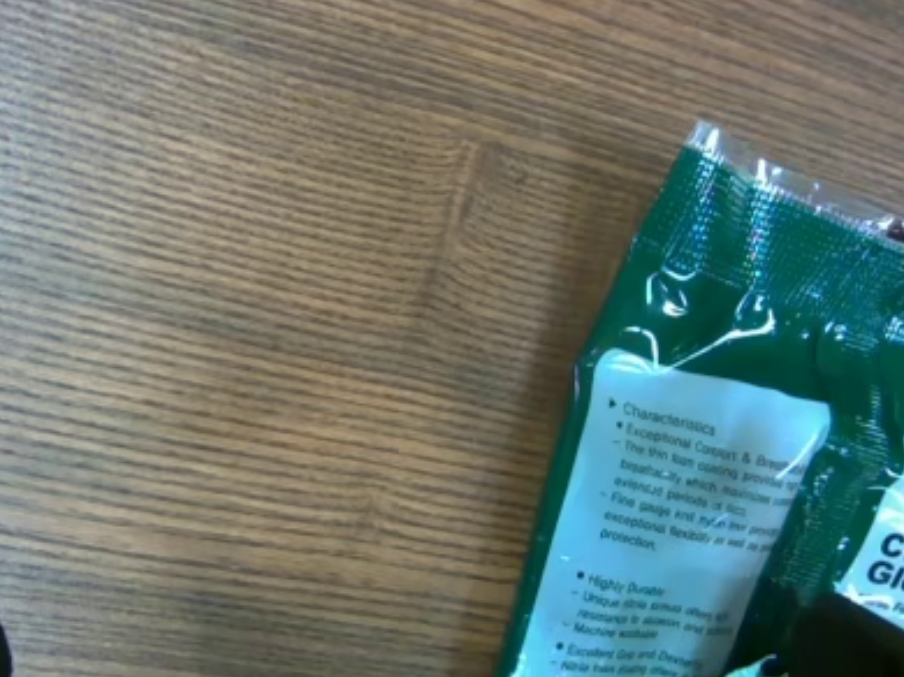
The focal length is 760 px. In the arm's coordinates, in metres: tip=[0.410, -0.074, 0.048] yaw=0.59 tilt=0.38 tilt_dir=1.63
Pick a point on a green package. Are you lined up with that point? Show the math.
Green package: at (849, 381)
Going straight down, the gripper lands at: (338, 507)
Error right in the picture: about 0.107 m
Error up in the picture: about 0.025 m
Picture right, in the arm's axes = (cos(yaw), sin(yaw)) = (cos(0.59), sin(0.59)) = (0.831, 0.556)
Picture up, in the arm's axes = (-sin(yaw), cos(yaw)) = (-0.556, 0.831)
Move = error right * picture right + error up * picture up = 0.107 * (0.831, 0.556) + 0.025 * (-0.556, 0.831) = (0.075, 0.080) m
Goal = tip + move = (0.410, -0.074) + (0.075, 0.080) = (0.485, 0.006) m
Length of the move = sqrt(0.075^2 + 0.080^2) = 0.110 m
Lined up (within 0.02 m)? 0.110 >= 0.02, so no
